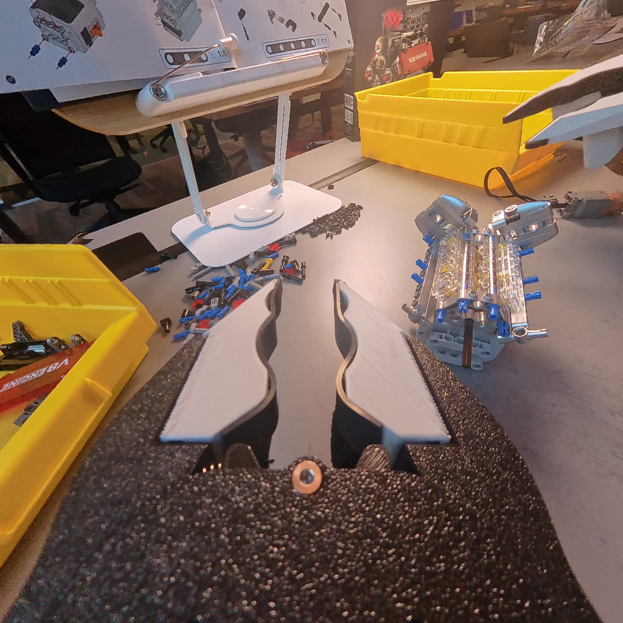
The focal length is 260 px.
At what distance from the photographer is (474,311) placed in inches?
6.77

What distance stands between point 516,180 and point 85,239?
0.659 metres

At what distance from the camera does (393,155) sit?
472 millimetres

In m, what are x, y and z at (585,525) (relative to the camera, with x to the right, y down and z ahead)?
(0.139, 0.108, 0.132)

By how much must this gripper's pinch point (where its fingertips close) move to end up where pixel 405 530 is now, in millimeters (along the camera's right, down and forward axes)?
(16, 52, -108)

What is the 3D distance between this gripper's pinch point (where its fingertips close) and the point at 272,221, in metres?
0.252

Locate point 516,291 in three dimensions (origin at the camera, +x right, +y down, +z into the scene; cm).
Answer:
(12.3, -1.2, 15.7)

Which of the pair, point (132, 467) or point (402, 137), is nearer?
point (132, 467)

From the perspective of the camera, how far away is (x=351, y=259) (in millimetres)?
303

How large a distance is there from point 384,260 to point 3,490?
321 mm

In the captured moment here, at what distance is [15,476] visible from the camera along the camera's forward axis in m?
0.132

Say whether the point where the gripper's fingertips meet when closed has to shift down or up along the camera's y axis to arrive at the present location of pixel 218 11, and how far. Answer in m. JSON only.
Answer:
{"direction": "up", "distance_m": 0.250}

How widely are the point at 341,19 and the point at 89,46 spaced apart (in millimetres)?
284

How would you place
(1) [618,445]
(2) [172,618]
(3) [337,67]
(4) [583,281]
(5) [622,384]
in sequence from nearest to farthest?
(2) [172,618]
(1) [618,445]
(5) [622,384]
(4) [583,281]
(3) [337,67]

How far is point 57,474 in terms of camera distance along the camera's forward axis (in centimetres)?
16.0

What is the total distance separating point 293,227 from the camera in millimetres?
359

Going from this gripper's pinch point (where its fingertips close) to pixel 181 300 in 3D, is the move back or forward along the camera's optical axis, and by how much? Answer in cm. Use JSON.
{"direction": "forward", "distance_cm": 13.1}

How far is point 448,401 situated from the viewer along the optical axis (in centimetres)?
7.2

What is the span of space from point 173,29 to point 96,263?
194 mm

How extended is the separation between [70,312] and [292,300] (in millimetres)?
187

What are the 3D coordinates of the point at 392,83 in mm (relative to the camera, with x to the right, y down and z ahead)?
(152, -428, 491)

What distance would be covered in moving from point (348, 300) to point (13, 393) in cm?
26.5

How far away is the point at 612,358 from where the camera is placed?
0.190 metres

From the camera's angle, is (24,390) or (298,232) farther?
(298,232)

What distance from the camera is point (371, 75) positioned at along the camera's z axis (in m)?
0.522

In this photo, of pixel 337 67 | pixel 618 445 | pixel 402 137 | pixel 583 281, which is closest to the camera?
pixel 618 445
